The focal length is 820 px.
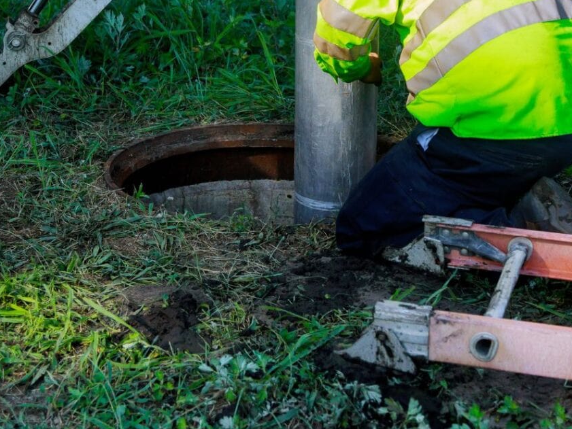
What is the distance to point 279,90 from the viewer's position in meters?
4.29

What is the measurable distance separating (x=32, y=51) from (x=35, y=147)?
0.56 m

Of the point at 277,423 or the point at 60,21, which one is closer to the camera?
the point at 277,423

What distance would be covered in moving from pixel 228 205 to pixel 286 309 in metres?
1.80

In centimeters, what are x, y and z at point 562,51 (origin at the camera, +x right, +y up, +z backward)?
(87, 51, -260)

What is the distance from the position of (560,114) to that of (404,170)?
1.90 ft

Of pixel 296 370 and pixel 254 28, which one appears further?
pixel 254 28

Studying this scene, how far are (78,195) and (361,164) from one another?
3.87 feet

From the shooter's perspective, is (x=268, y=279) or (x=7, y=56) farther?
(x=7, y=56)

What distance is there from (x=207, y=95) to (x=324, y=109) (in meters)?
1.25

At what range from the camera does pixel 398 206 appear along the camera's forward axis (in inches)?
117

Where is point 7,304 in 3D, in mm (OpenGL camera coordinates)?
(-915, -297, -2704)

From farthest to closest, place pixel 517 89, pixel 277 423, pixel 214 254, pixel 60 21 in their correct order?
pixel 60 21, pixel 214 254, pixel 517 89, pixel 277 423

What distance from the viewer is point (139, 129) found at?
159 inches

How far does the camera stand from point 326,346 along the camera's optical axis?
2474mm

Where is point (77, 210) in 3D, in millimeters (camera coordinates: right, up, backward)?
(-836, 16, -3310)

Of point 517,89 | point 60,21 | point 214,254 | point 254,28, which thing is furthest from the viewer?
point 254,28

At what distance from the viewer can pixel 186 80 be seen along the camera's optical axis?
14.6 ft

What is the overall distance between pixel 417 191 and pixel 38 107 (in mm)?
2105

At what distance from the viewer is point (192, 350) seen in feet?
8.15

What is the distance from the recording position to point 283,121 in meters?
4.19

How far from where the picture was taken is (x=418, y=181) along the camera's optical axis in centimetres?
293

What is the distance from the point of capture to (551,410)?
2254 millimetres
